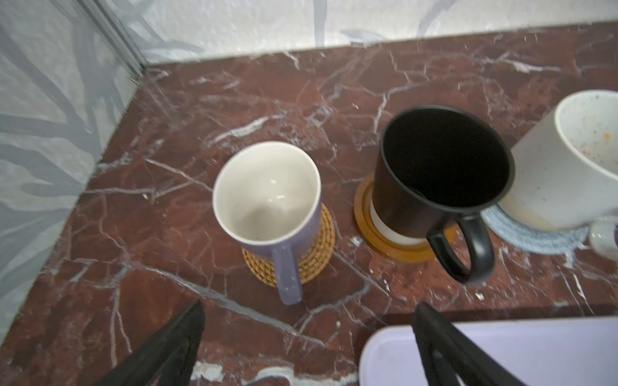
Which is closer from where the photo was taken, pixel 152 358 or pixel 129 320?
pixel 152 358

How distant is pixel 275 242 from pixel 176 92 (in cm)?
38.1

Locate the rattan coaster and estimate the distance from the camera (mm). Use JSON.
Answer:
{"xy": [318, 254], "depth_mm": 233}

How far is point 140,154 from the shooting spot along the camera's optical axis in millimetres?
328

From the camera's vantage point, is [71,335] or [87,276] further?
[87,276]

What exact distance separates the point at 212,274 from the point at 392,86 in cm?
36.5

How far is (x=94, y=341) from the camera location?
0.708 ft

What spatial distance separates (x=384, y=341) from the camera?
0.19 m

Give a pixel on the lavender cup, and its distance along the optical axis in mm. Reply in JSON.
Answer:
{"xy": [267, 194], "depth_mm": 238}

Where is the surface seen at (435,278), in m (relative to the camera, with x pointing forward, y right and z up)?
(0.220, 0.128, -0.081)

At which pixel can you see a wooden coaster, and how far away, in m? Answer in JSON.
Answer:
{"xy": [401, 248], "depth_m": 0.224}

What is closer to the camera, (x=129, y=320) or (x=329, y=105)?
(x=129, y=320)

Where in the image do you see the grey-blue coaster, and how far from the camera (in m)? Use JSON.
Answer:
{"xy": [535, 234], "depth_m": 0.226}

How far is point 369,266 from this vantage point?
0.23m

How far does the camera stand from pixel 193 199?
28.4cm

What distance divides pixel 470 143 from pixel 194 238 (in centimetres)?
29.4

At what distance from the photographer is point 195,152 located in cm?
32.1

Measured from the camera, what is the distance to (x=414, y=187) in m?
0.25

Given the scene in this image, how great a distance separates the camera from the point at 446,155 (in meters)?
0.20

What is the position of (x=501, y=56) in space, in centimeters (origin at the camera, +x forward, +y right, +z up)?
(36.8, 32.8, 21.6)

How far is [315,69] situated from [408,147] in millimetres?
261
